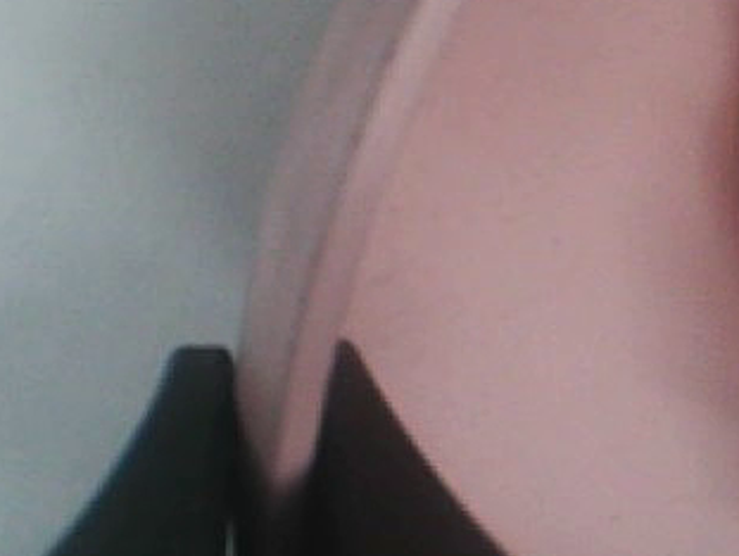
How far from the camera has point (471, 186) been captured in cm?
12.4

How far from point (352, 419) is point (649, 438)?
2.32 inches

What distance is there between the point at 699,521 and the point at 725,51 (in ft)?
0.194

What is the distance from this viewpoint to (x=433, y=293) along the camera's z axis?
0.127 metres

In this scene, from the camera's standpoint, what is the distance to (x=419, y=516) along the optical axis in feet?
0.293

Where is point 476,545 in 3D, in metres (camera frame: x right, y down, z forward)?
(0.007, 0.018, 0.087)

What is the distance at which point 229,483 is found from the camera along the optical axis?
3.84 inches

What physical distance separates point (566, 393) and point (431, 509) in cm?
5.4

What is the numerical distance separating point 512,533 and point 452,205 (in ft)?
0.137

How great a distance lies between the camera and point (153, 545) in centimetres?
8.3

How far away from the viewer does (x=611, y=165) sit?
0.441 ft

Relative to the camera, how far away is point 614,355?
144mm

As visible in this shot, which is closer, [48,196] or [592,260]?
[592,260]

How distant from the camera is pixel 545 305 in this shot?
0.136m

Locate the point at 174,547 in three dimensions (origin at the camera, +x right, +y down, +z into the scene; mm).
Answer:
(-13, 18, 83)

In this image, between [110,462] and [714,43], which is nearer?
[714,43]

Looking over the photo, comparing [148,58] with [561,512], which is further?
[148,58]

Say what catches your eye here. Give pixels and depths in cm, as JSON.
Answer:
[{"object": "pink plate", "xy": [561, 200], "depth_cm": 13.2}]
